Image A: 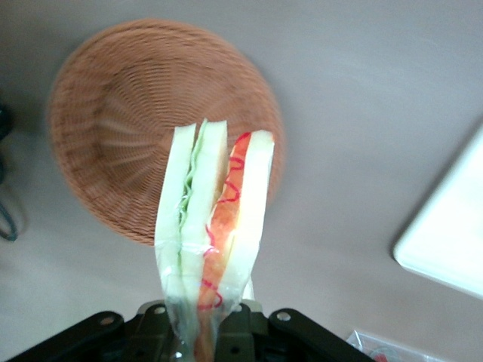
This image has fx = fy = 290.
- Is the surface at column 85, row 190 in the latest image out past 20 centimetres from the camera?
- Yep
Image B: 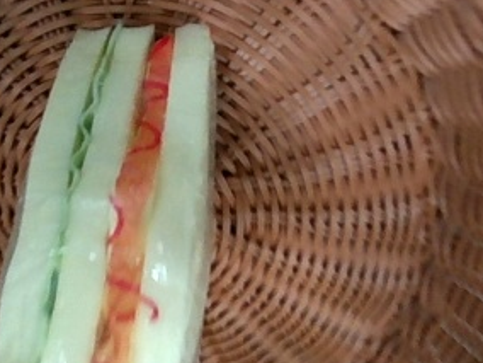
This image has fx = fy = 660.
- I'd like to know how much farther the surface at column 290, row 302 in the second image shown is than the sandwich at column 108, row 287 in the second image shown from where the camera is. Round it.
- 9 centimetres
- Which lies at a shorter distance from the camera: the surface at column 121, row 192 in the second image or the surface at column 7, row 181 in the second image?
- The surface at column 121, row 192 in the second image
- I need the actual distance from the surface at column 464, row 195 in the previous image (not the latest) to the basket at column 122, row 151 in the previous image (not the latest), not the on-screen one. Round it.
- 50 centimetres
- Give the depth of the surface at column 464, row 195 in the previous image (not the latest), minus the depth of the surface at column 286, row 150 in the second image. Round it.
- 19 centimetres
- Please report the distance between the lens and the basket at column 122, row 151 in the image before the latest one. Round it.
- 41 centimetres
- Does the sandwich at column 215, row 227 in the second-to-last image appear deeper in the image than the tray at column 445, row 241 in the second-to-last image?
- Nope
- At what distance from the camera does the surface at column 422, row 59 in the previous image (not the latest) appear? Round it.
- 36 centimetres
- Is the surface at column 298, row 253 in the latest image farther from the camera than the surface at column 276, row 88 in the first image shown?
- Nope
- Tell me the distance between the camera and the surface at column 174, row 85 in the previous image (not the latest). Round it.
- 38 centimetres
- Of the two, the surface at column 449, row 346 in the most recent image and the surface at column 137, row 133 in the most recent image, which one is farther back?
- The surface at column 449, row 346 in the most recent image
